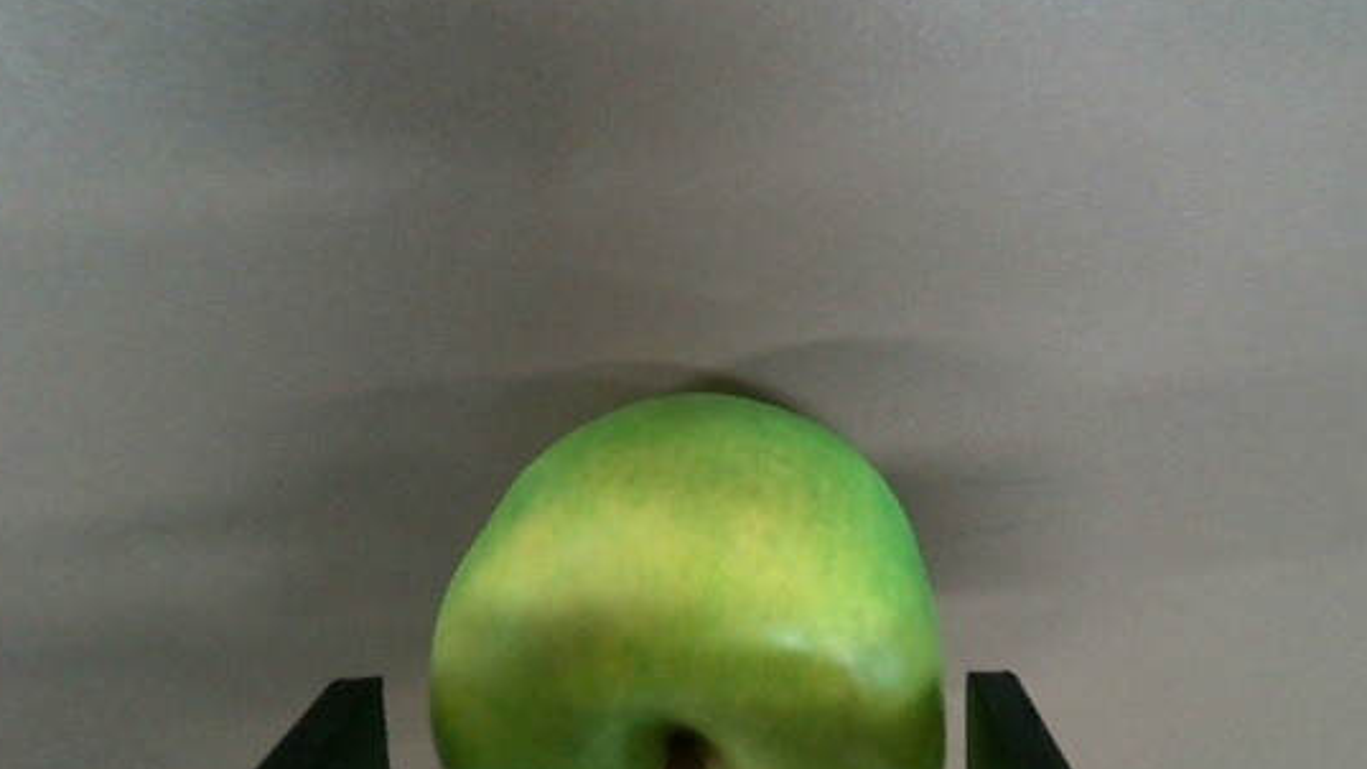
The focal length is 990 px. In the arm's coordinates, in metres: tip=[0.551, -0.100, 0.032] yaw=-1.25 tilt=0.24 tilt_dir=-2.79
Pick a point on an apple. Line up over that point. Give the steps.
Apple: pixel (688, 686)
Where the gripper would land: (676, 693)
Offset right in the picture ≈ 0.003 m
Offset up in the picture ≈ 0.028 m
Picture right, in the arm's axes = (cos(yaw), sin(yaw)) = (cos(-1.25), sin(-1.25)) = (0.315, -0.949)
Picture up, in the arm's axes = (-sin(yaw), cos(yaw)) = (0.949, 0.315)
Move = offset right × picture right + offset up × picture up = 0.003 × (0.315, -0.949) + 0.028 × (0.949, 0.315) = (0.028, 0.006) m
Target = tip + move = (0.551, -0.100) + (0.028, 0.006) = (0.579, -0.094) m
Length of the move = √(0.028² + 0.006²) = 0.029 m
Already lined up (within 0.02 m)? 0.029 ≥ 0.02, so no
